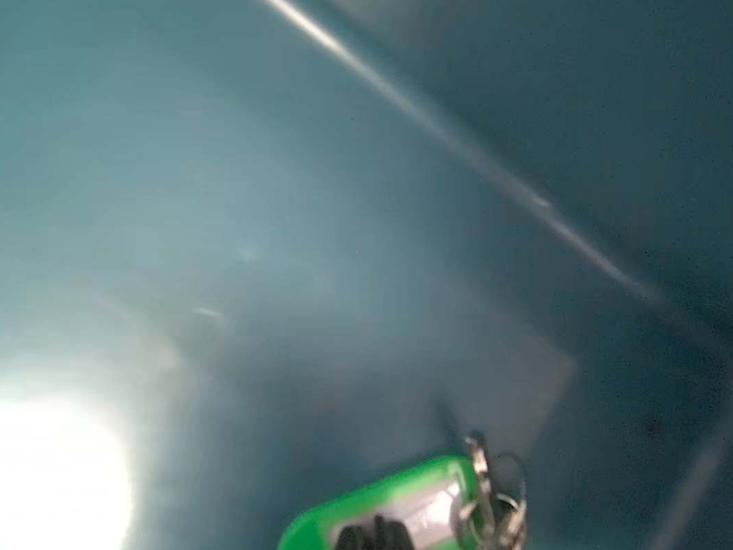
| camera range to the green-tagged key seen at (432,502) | 0.11 meters. |
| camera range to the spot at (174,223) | 0.09 meters. |
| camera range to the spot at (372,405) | 0.11 meters. |
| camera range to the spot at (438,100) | 0.11 meters. |
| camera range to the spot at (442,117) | 0.11 meters. |
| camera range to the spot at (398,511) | 0.11 meters. |
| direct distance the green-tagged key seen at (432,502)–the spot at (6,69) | 0.12 meters. |
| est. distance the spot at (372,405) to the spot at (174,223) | 0.06 meters. |
